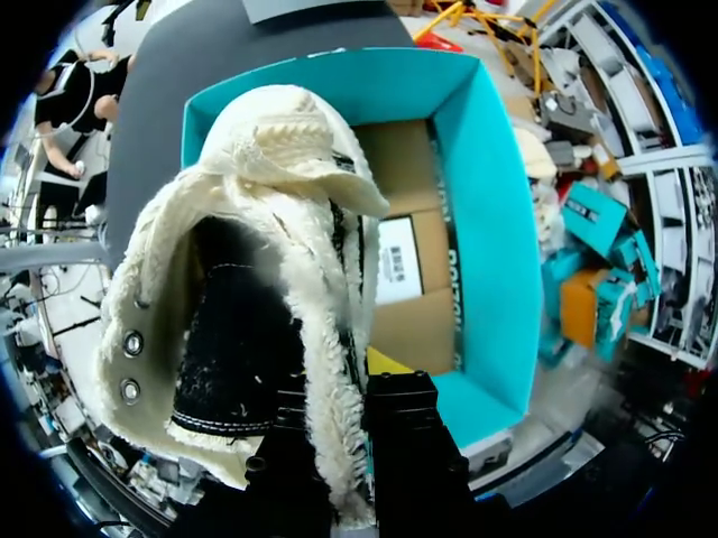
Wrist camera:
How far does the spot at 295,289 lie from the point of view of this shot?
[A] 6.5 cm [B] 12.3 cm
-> A
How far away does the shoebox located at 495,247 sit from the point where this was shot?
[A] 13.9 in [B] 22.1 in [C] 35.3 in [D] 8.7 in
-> D
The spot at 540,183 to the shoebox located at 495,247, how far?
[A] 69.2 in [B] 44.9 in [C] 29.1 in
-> B
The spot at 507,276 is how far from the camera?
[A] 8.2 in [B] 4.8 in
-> A
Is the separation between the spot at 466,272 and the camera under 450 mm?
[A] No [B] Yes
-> B
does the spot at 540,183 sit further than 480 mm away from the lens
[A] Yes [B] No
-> A
